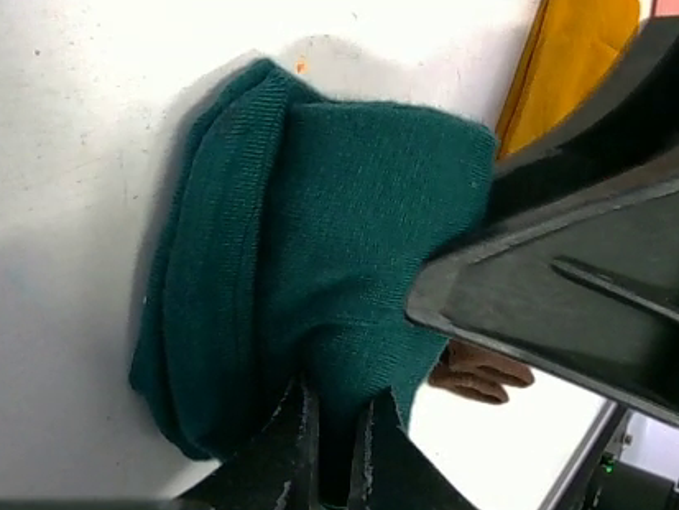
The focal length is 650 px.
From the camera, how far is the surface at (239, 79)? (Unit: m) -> Depth: 0.131 m.
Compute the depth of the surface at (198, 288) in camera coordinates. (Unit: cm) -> Looks like 12.4 cm.
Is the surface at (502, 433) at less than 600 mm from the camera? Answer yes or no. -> Yes.
